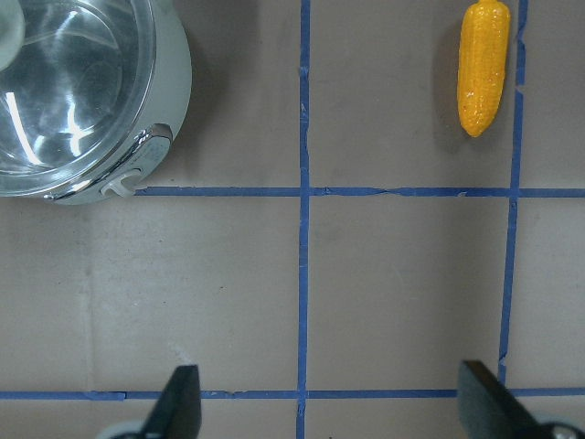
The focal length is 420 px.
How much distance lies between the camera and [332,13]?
0.45m

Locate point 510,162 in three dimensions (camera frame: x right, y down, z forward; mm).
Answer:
(238, -61, 472)

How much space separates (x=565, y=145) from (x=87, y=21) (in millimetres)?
519

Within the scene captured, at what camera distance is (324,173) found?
1.537 feet

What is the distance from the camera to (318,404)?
0.50m

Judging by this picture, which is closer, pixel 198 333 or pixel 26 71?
pixel 26 71

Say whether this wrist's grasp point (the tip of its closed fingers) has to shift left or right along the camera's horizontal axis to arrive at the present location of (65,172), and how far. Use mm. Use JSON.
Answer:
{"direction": "left", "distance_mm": 196}

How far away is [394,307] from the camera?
1.597 feet

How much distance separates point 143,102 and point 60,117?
0.459 ft

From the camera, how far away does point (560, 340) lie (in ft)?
1.62

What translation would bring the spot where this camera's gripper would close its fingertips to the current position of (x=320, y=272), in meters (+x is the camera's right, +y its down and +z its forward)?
(0.015, 0.003, 0.321)

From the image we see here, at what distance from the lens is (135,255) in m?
0.47

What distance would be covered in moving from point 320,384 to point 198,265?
198 millimetres

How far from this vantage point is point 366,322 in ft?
1.60

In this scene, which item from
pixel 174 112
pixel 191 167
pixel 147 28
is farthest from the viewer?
pixel 191 167

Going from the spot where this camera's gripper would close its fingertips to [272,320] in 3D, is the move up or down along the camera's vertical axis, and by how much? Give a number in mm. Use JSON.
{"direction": "down", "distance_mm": 59}

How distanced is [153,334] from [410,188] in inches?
13.24

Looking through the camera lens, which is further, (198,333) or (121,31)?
(198,333)

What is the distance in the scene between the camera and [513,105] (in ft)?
1.52

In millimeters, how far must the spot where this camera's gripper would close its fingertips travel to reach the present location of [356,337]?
344

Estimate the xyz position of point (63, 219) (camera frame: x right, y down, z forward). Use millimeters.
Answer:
(-260, 4, 468)

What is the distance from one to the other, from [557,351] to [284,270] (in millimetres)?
336

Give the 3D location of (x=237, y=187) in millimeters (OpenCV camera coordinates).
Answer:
(-67, -33, 468)

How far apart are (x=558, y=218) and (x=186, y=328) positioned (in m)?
0.44

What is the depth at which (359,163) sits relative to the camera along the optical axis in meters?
0.47

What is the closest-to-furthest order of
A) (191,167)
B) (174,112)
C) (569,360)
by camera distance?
(174,112)
(191,167)
(569,360)
